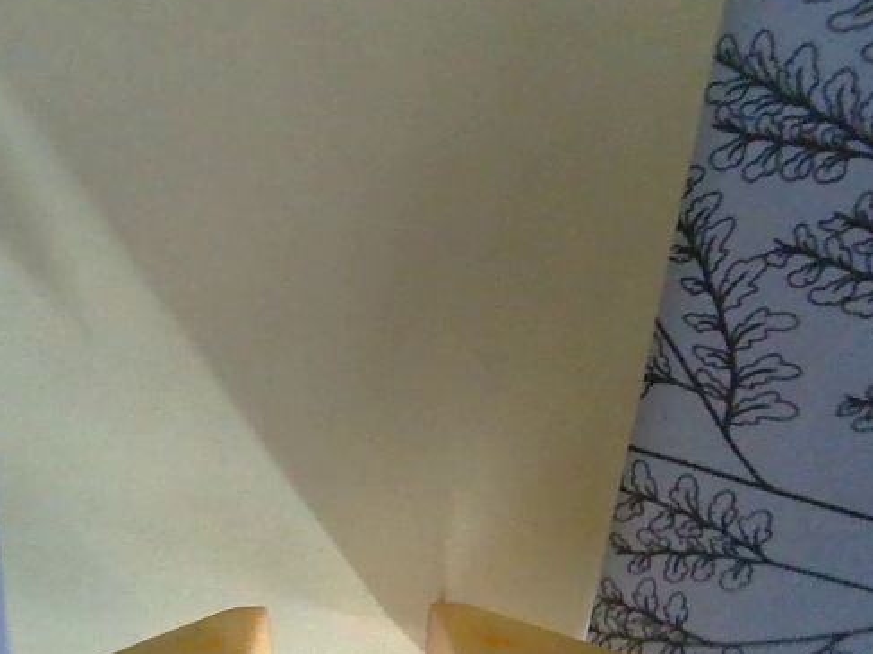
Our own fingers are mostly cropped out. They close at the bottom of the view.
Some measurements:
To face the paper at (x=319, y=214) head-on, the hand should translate 4mm left and 54mm up.
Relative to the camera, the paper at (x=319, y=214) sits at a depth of 82mm.
